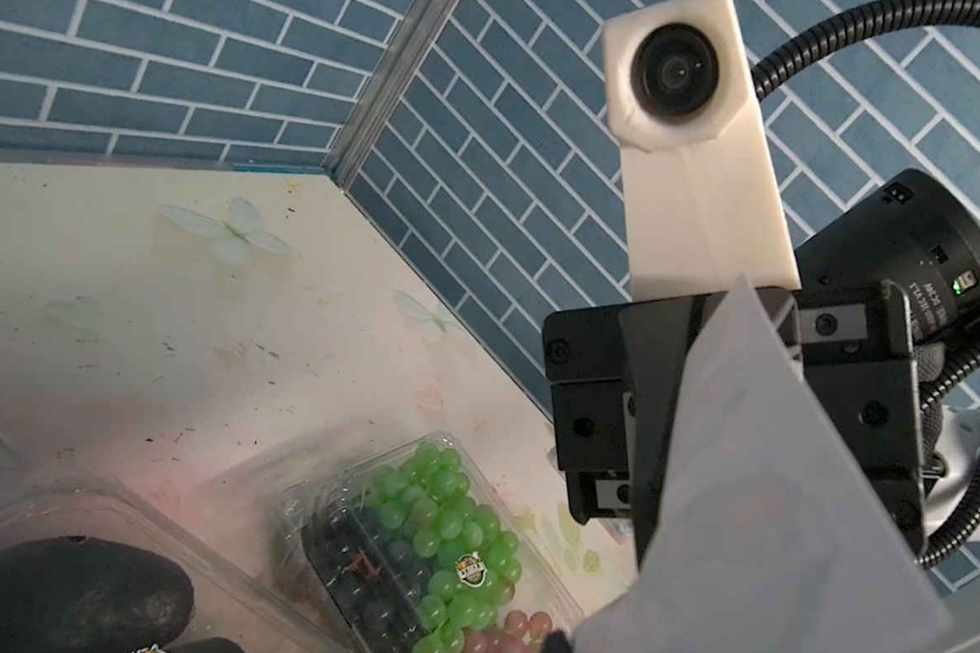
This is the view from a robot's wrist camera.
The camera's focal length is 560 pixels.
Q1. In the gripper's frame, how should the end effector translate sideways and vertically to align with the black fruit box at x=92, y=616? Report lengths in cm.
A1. 20.8 centimetres to the left, then 12.9 centimetres down

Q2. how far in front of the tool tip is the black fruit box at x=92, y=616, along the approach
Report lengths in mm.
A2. 100 millimetres

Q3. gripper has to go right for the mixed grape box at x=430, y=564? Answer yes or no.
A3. No

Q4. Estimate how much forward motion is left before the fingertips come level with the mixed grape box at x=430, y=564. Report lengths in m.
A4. 0.194 metres

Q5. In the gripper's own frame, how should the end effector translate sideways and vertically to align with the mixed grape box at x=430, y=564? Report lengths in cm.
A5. 9.1 centimetres to the left, then 20.7 centimetres down

